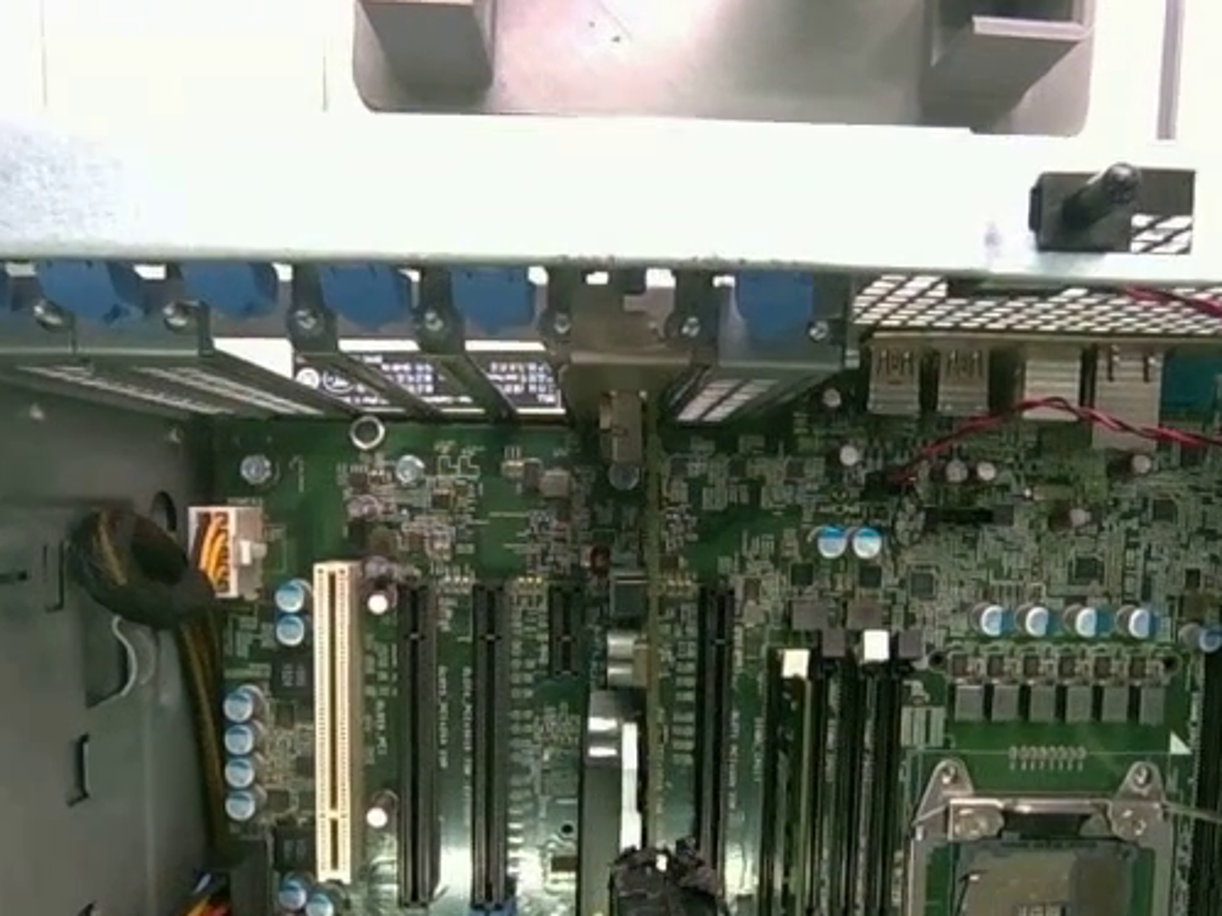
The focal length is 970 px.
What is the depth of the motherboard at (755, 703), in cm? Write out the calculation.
Real span ≈ 27.3 cm
Opposite edges: (227, 701), (1207, 706)
Span in pixels = sqrt((1207 - 227)^2 + (706 - 701)^2) = 980 px
Distance from the camera = focal length * real span / span in pixels = 970 * 27.3 / 980 = 27.0 cm
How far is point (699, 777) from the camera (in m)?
0.269
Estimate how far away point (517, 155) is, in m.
0.110
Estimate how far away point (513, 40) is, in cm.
26.7
